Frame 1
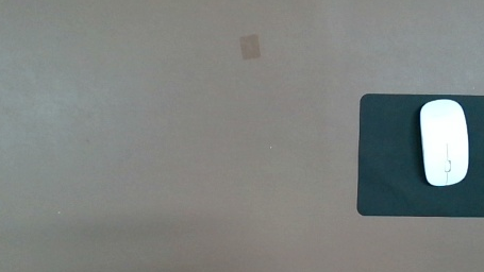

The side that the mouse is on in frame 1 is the right.
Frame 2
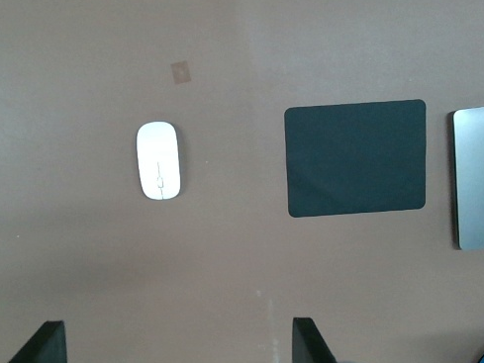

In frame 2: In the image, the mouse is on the left.
